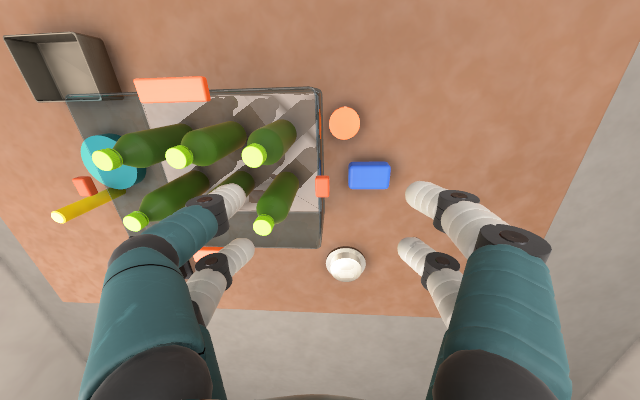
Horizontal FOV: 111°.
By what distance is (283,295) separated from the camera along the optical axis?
2.103 ft

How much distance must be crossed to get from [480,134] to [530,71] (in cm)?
11.4

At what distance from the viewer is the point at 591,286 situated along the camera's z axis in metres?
1.594

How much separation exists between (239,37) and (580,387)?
12.174 ft

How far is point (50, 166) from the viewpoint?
513mm

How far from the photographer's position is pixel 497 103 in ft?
1.301

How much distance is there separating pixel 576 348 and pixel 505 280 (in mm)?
3045

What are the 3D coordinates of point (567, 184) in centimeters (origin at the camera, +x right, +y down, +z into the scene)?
(49.6, -3.1, 44.9)

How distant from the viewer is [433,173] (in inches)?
18.05

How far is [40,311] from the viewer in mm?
2134

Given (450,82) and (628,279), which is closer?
(450,82)

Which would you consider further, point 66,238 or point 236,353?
point 236,353

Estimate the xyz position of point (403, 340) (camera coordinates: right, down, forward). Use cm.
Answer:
(74.0, 124.5, 198.7)

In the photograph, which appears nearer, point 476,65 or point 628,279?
point 476,65

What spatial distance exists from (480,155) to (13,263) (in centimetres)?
332.4

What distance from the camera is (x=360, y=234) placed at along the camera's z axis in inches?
21.03

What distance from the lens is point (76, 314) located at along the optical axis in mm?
2151

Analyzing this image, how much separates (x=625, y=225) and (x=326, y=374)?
2607mm

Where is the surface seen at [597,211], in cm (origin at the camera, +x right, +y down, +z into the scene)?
(167.5, 6.9, 135.2)

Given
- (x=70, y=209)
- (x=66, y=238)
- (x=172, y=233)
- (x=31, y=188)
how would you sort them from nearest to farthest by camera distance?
(x=172, y=233) < (x=70, y=209) < (x=31, y=188) < (x=66, y=238)

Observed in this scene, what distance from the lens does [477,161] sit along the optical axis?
0.442 meters

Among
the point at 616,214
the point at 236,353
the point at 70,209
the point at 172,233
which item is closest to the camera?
the point at 172,233

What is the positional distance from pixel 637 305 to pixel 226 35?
2.974 meters
